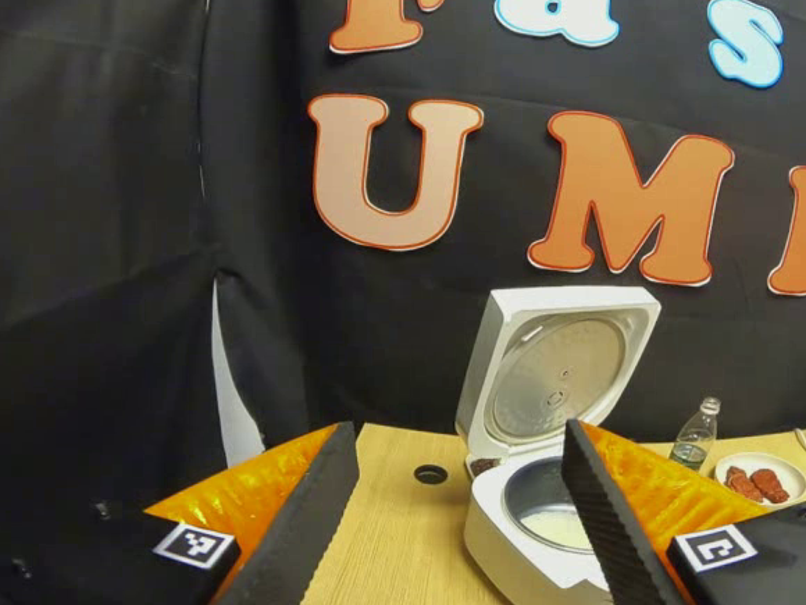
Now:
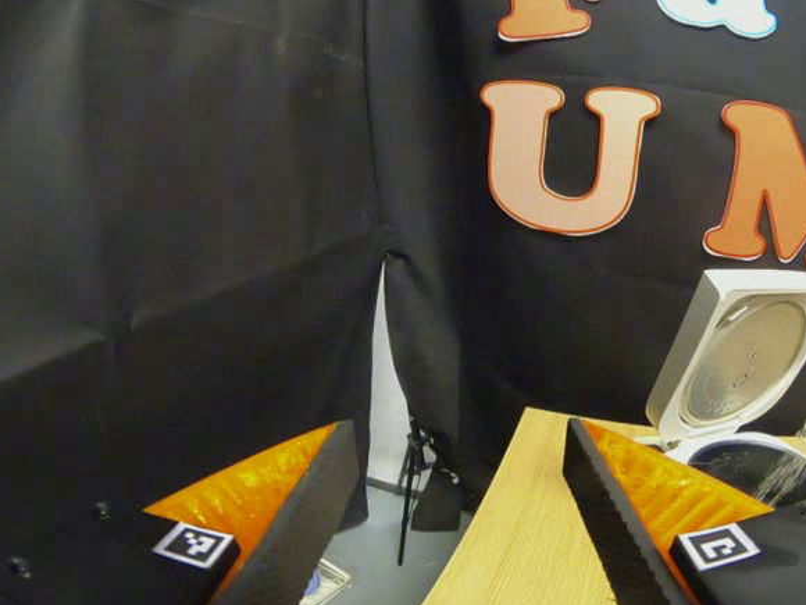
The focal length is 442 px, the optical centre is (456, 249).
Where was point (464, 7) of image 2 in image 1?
[304, 18]
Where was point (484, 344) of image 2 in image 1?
[321, 360]
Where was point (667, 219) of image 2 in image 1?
[492, 232]
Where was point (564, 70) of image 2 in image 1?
[392, 82]
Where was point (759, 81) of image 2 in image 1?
[592, 90]
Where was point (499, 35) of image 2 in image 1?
[330, 47]
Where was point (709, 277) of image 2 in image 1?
[496, 298]
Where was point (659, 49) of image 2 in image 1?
[490, 59]
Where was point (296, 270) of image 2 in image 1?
[118, 291]
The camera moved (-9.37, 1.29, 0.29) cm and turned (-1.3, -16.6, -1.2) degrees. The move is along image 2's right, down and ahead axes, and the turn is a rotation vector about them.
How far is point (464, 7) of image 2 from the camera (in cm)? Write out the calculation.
In image 1: (304, 18)
Lens distortion: too large to triangulate
Estimated depth ≈ 77.3 cm
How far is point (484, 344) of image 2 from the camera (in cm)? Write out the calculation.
In image 1: (321, 360)
Lens distortion: too large to triangulate
Estimated depth ≈ 100.2 cm
